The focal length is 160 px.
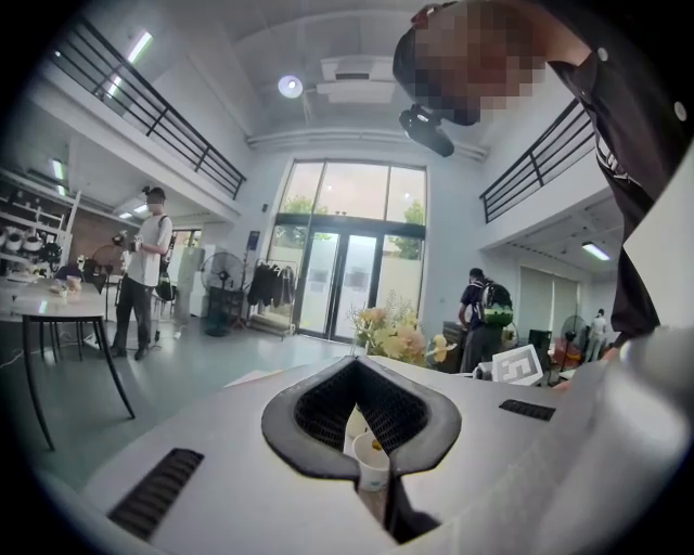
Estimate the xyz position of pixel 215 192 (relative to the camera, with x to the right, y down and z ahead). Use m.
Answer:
(-2.720, -1.666, 2.526)

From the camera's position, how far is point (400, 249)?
330.4cm

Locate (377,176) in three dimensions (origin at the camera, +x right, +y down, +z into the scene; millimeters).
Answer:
(641, -2361, 3528)

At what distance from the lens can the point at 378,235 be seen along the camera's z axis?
335.7cm

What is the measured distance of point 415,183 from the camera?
343.0cm

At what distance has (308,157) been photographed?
3.609 m

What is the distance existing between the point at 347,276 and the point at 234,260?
2400 mm

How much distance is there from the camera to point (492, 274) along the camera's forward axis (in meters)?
2.829

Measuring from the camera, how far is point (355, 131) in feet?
9.598

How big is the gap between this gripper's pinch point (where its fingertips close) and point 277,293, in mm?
3087

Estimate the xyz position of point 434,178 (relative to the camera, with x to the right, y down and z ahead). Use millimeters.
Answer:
(1889, -2203, 3170)

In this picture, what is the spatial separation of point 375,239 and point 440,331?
7.412 ft

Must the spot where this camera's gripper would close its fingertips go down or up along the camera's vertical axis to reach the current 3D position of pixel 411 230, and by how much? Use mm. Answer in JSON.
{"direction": "up", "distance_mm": 999}

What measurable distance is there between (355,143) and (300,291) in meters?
3.643

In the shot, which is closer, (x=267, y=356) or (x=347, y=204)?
(x=267, y=356)

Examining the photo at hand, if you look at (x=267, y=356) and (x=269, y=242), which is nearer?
(x=267, y=356)

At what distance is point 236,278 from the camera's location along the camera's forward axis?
9.976 ft

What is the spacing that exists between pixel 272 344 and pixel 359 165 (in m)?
4.320

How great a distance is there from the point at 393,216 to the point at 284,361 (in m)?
3.359

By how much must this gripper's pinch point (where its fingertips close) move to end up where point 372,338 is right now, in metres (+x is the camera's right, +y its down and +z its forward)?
(0.041, 0.091, 0.247)

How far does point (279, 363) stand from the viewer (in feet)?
6.329

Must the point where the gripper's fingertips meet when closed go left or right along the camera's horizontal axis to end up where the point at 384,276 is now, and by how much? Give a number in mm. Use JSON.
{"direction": "right", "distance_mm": 670}

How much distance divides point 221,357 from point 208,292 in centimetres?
184.2

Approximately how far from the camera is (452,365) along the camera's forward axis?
7.067 ft

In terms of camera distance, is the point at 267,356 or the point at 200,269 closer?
the point at 267,356
